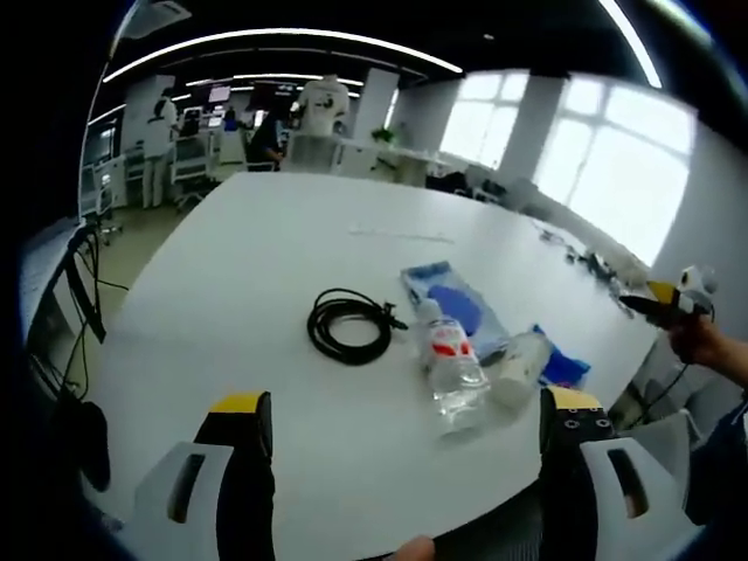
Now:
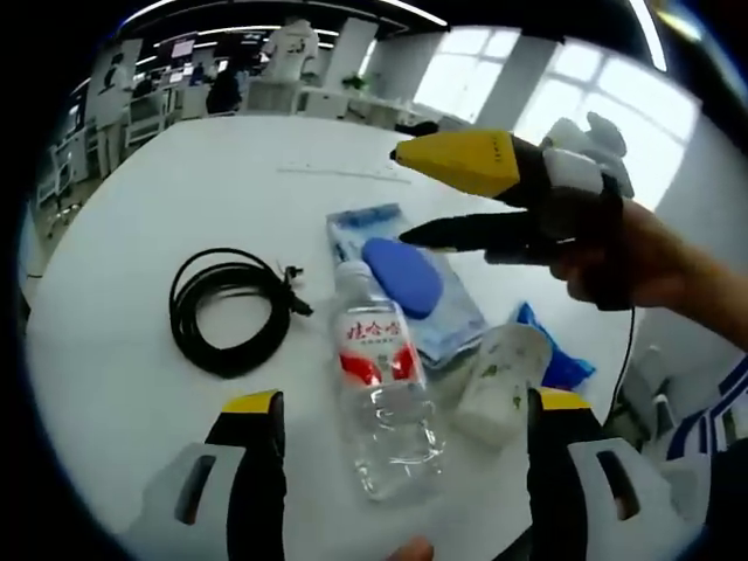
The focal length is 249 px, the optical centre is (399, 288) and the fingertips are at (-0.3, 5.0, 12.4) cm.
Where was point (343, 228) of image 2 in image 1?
[413, 279]
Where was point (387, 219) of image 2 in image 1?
[442, 272]
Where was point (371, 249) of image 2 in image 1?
[434, 293]
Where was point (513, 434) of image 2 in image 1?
[526, 400]
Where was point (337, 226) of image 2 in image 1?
[409, 277]
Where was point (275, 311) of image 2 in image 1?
[381, 327]
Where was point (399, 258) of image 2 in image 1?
[453, 299]
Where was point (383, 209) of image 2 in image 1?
[439, 265]
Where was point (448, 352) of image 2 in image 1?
[486, 352]
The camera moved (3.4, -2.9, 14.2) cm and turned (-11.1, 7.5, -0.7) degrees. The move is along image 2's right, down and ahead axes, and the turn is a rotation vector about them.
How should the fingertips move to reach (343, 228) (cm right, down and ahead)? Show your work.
Same point in image 1: (413, 279)
Lens distortion: small
Corrected for the turn = (413, 279) rotated by (11.1, -7.5, 0.7) degrees = (381, 230)
Disparity in x = 381 - 343 = 38 px
Pixels from centre = 381 - 399 = -18 px
Depth = (focal length * move right - pixels from centre * move ahead) / disparity = (249 * 3.4 - (-18) * 14.2) / 38 = (846.6 - (-255.6)) / 38 = 1102.2 / 38 = 29.0 cm
Right of the camera: about -6.8 cm
Down from the camera: about -7.3 cm
From the fingertips = (right, down, depth) - fingertips = (-6.8, -7.3, 29.0) - (-0.3, 5.0, 12.4) = (-6.5, -12.3, 16.6) cm
If I closed now, would that point be between the fingertips? no
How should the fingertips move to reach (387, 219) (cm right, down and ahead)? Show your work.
Same point in image 1: (442, 272)
Lens distortion: too large to triangulate
Depth: about 31.5 cm
Right of the camera: about -1.6 cm
Down from the camera: about -9.1 cm
From the fingertips = (right, down, depth) - fingertips = (-1.6, -9.1, 31.5) - (-0.3, 5.0, 12.4) = (-1.3, -14.1, 19.1) cm
If I closed now, would that point be between the fingertips? no
